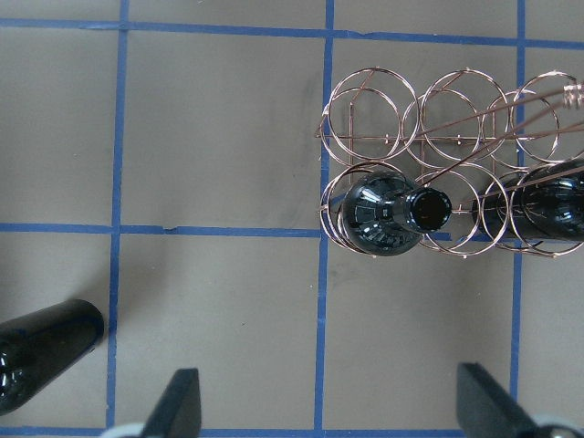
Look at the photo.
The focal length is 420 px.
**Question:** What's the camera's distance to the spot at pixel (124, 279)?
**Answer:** 495 mm.

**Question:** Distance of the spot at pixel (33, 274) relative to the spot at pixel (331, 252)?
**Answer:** 351 mm.

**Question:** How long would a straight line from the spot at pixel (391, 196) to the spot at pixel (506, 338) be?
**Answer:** 315 mm.

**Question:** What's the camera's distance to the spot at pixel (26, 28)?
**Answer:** 489 mm.

